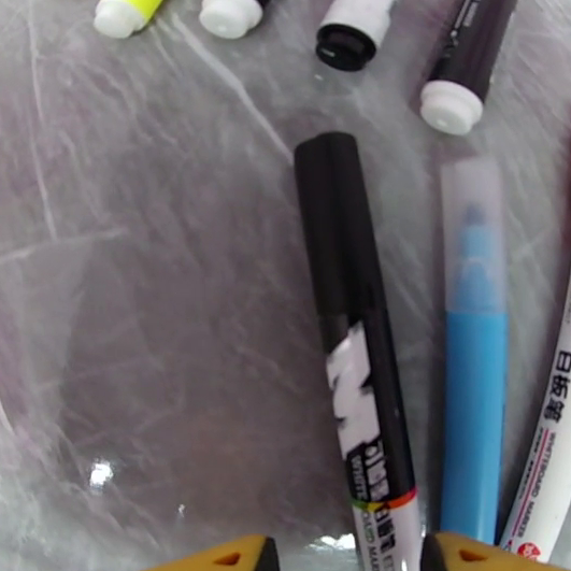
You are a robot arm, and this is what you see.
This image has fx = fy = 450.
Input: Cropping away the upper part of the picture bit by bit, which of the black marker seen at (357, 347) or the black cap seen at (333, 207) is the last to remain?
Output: the black marker
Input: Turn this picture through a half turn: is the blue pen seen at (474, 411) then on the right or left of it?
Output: left
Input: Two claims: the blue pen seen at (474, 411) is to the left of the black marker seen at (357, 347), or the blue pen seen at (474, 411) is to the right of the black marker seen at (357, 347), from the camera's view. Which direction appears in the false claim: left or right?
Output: left
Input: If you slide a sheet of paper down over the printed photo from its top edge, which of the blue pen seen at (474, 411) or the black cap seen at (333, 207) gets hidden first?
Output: the black cap
